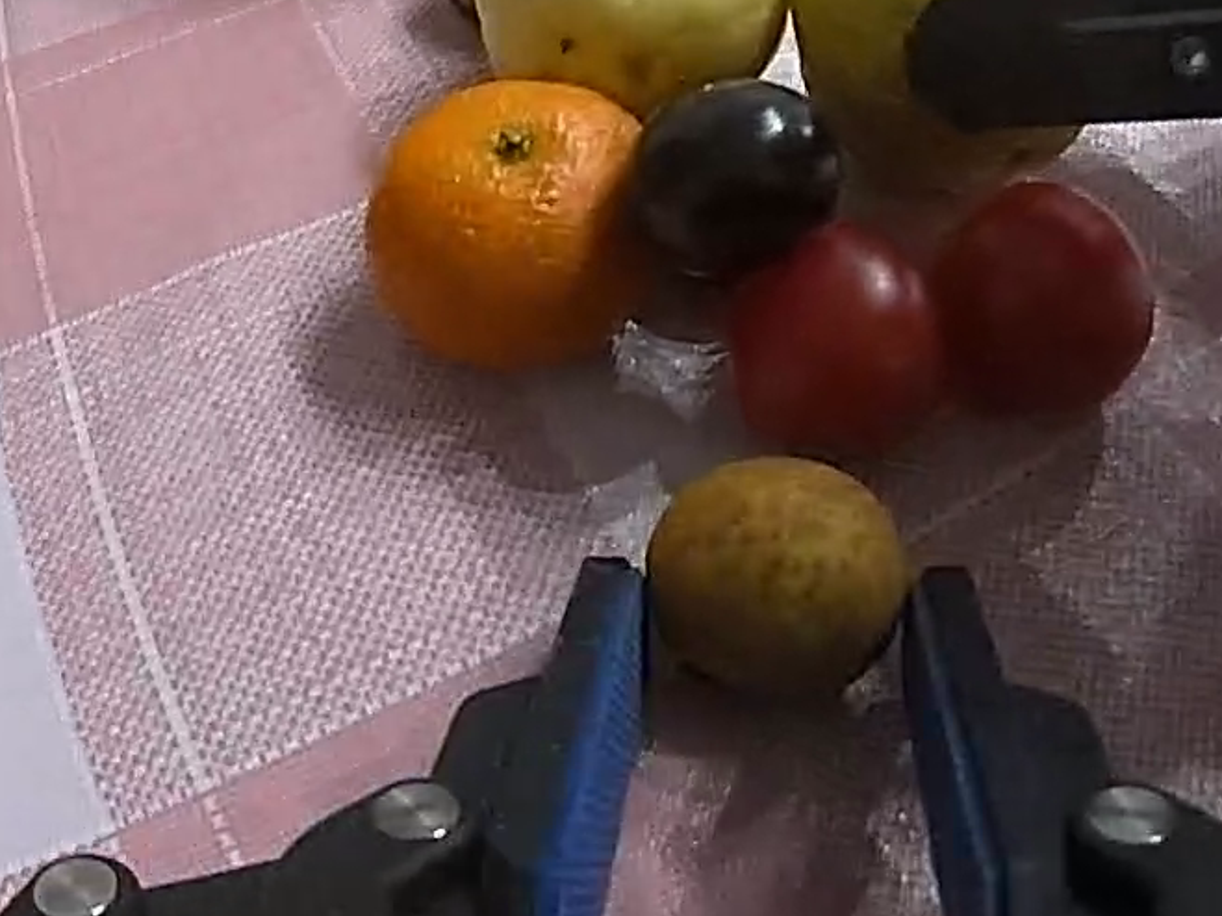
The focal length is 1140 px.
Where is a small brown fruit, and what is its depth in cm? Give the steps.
Pixel: (779, 572)
Opposite edges: (730, 692), (819, 462)
Size in pixels = √((819 − 730)² + (692 − 462)²) = 247 px
True size ≈ 3.2 cm
Distance from the camera = focal length × true size ÷ size in pixels = 1140 × 3.2 ÷ 247 = 14.8 cm
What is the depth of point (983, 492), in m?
0.18
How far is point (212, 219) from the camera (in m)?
0.20
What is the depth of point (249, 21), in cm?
23.8
